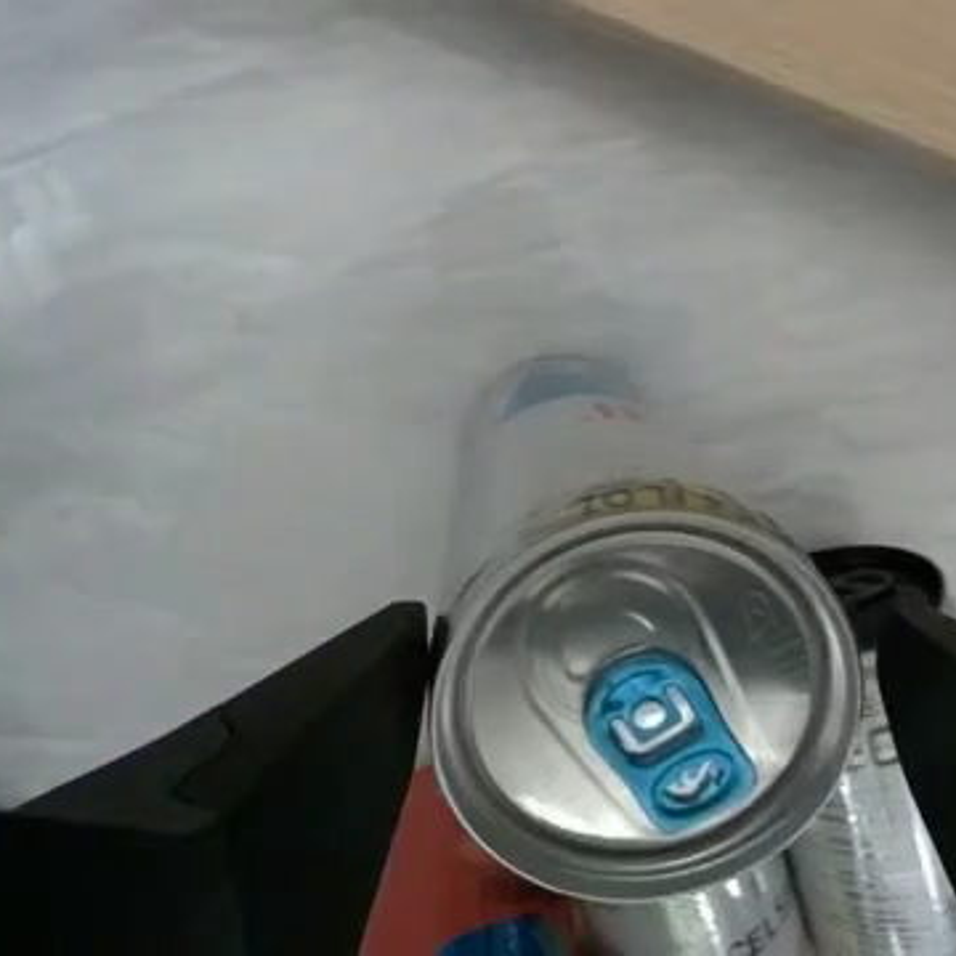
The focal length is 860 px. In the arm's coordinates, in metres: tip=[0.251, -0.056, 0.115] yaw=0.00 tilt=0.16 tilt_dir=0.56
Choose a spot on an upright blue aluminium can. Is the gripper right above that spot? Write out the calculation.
Upright blue aluminium can: at (638, 705)
Going straight down, the gripper lands at: (647, 636)
Error right in the image ~ -0.002 m
Error up in the image ~ -0.008 m
Image right, in the arm's axes = (cos(yaw), sin(yaw)) = (cos(0.00), sin(0.00)) = (1.000, 0.000)
Image up, in the arm's axes = (-sin(yaw), cos(yaw)) = (0.000, 1.000)
Move = error right * image right + error up * image up = -0.002 * (1.000, 0.000) + (-0.008) * (0.000, 1.000) = (-0.002, -0.008) m
Goal = tip + move = (0.251, -0.056) + (-0.002, -0.008) = (0.249, -0.064) m
Distance to move = sqrt((-0.002)**2 + (-0.008)**2) = 0.008 m
Lined up (within 0.02 m)? 0.008 < 0.02, so yes
